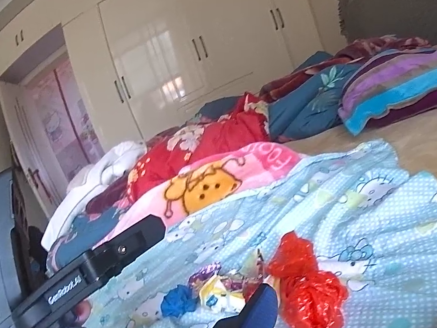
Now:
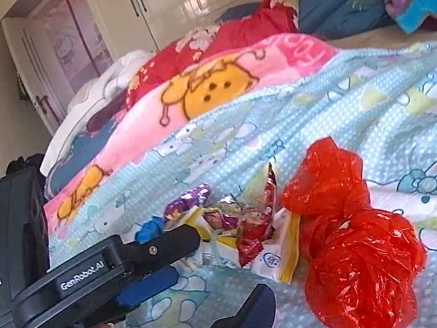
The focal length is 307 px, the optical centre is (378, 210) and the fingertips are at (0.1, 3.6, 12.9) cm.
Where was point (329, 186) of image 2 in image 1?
[294, 260]
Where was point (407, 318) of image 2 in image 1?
[337, 325]
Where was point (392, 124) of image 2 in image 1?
[336, 217]
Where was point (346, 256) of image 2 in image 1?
[302, 292]
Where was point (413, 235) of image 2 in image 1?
[339, 281]
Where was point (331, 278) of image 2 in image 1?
[295, 304]
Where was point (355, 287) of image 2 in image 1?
[307, 307]
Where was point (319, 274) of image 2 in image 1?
[289, 303]
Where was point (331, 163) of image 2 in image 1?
[295, 246]
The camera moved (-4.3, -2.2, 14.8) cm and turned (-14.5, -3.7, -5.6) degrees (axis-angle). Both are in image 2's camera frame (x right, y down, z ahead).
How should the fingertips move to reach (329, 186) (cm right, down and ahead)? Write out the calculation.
In image 1: (294, 260)
Lens distortion: too large to triangulate
Depth ≈ 20.5 cm
Right of the camera = (x - centre x) * depth / focal length = (329 - 378) * 20.5 / 307 = -3.3 cm
Down from the camera = (y - centre y) * depth / focal length = (186 - 210) * 20.5 / 307 = -1.6 cm
Offset = (right, down, depth) - fingertips = (-3.3, -1.6, 20.5) - (0.1, 3.6, 12.9) = (-3.4, -5.2, 7.6) cm
Between the fingers? no
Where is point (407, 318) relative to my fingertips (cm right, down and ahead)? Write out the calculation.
In image 1: (337, 325)
Lens distortion: too large to triangulate
Depth ≈ 14.9 cm
Right of the camera ≈ 1.4 cm
Down from the camera ≈ 5.5 cm
Offset = (right, down, depth) - fingertips = (1.4, 5.5, 14.9) - (0.1, 3.6, 12.9) = (1.3, 1.9, 2.0) cm
Between the fingers? no
